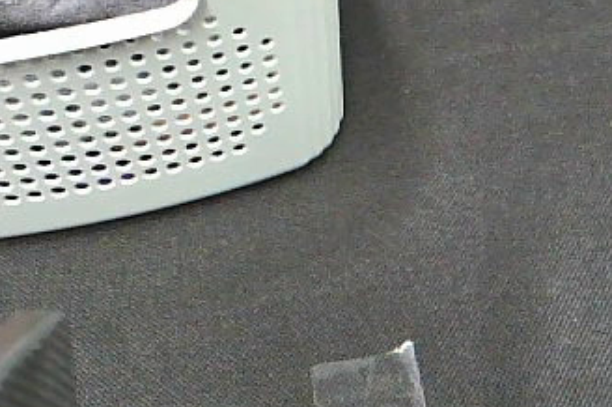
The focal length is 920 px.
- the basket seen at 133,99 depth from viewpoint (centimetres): 38
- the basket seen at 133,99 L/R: left
